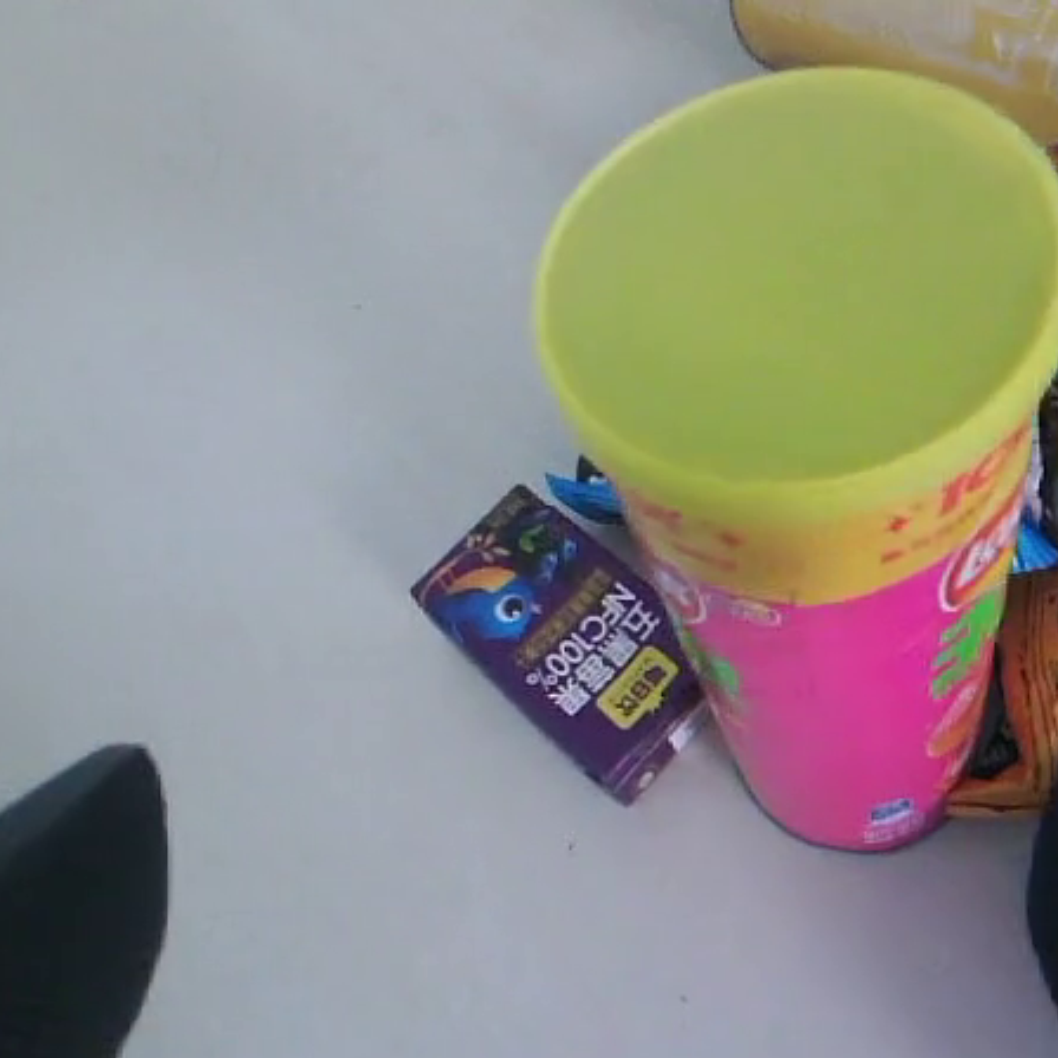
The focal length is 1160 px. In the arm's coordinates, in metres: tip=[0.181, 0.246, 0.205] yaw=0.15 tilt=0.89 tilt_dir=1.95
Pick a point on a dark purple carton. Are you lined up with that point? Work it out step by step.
Dark purple carton: pixel (565, 627)
Spot straight below the gripper: (807, 1027)
Offset right in the picture: about -0.059 m
Offset up in the picture: about 0.104 m
Picture right, in the arm's axes = (cos(yaw), sin(yaw)) = (cos(0.15), sin(0.15)) = (0.989, 0.149)
Picture up, in the arm's axes = (-sin(yaw), cos(yaw)) = (-0.149, 0.989)
Move = offset right * picture right + offset up * picture up = -0.059 * (0.989, 0.149) + 0.104 * (-0.149, 0.989) = (-0.074, 0.094) m
Goal = tip + move = (0.181, 0.246) + (-0.074, 0.094) = (0.107, 0.340) m
Length of the move = sqrt((-0.074)^2 + 0.094^2) = 0.120 m
Lined up (within 0.02 m)? 0.120 >= 0.02, so no
